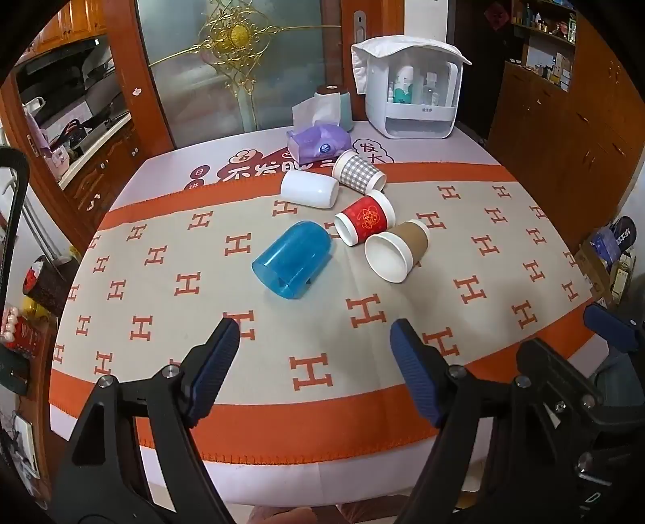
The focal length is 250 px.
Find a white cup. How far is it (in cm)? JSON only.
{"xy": [305, 188], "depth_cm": 45.4}
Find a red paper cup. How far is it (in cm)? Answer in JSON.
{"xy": [370, 215], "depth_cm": 38.5}
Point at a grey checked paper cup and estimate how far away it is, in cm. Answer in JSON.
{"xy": [352, 170], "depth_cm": 47.0}
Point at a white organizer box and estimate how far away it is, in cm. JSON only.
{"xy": [397, 121], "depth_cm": 62.8}
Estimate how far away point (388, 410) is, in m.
0.26
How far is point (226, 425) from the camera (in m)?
0.25
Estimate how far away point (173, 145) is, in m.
0.76
